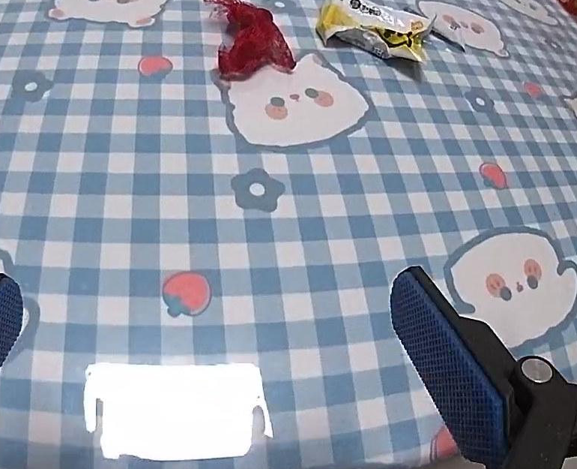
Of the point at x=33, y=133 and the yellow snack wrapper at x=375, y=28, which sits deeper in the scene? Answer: yellow snack wrapper at x=375, y=28
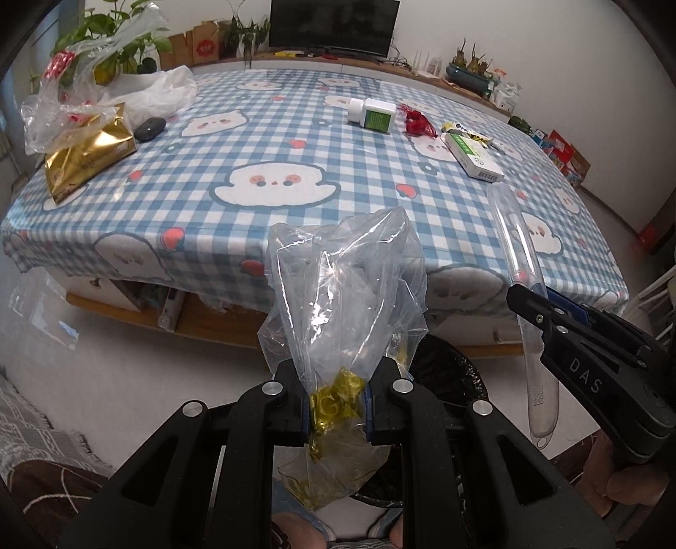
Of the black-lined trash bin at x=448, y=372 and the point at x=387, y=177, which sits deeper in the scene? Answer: black-lined trash bin at x=448, y=372
